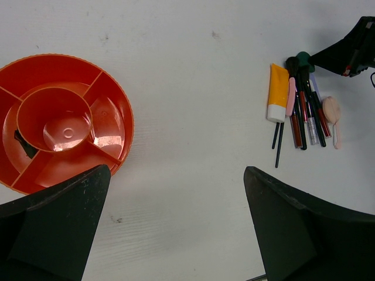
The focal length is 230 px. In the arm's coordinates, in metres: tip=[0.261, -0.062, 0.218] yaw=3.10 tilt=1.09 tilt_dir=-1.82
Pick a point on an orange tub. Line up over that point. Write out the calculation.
Orange tub: pixel (126, 117)
Spot straight below the gripper: (130, 175)
Offset right in the image ≈ -0.019 m
Offset up in the image ≈ 0.068 m
Image right, in the arm's axes = (cos(yaw), sin(yaw)) = (cos(3.10), sin(3.10)) = (-0.999, 0.042)
Image up, in the arm's axes = (-sin(yaw), cos(yaw)) = (-0.042, -0.999)
Move = offset right × image right + offset up × image up = -0.019 × (-0.999, 0.042) + 0.068 × (-0.042, -0.999) = (0.016, -0.069) m
Goal = tip + move = (0.261, -0.062) + (0.016, -0.069) = (0.277, -0.131) m
Distance to move = √(0.016² + (-0.069)²) = 0.071 m
Lined up already (within 0.02 m)? 0.071 ≥ 0.02, so no
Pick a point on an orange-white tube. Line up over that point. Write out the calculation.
Orange-white tube: pixel (278, 93)
Spot straight below the gripper: (130, 175)
Offset right in the image ≈ 0.265 m
Offset up in the image ≈ 0.158 m
Image right, in the arm's axes = (cos(yaw), sin(yaw)) = (cos(3.10), sin(3.10)) = (-0.999, 0.042)
Image up, in the arm's axes = (-sin(yaw), cos(yaw)) = (-0.042, -0.999)
Move = offset right × image right + offset up × image up = 0.265 × (-0.999, 0.042) + 0.158 × (-0.042, -0.999) = (-0.271, -0.147) m
Goal = tip + move = (0.261, -0.062) + (-0.271, -0.147) = (-0.010, -0.209) m
Distance to move = √((-0.271)² + (-0.147)²) = 0.308 m
Lined up already (within 0.02 m)? 0.308 ≥ 0.02, so no
